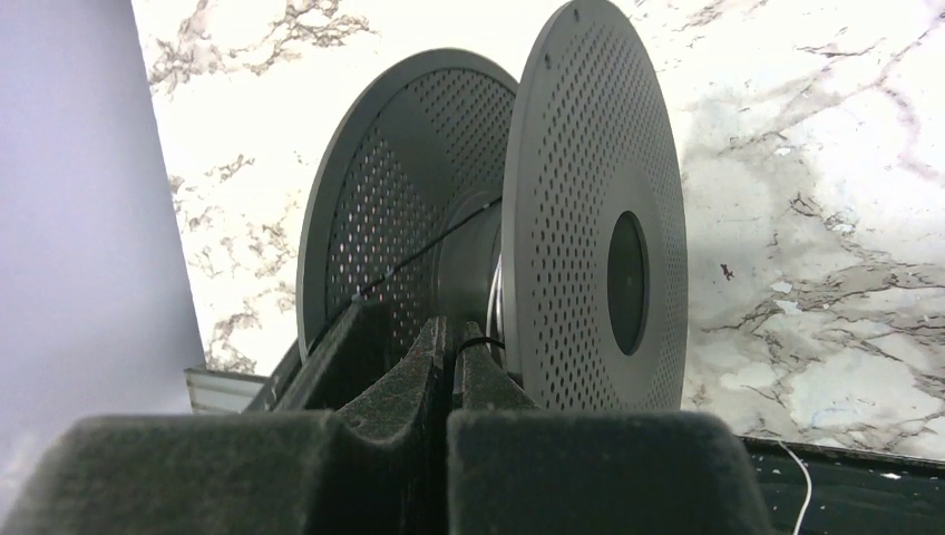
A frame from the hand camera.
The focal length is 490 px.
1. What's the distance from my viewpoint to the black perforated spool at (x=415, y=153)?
~6.6 inches
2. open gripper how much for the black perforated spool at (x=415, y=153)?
~1.9 inches
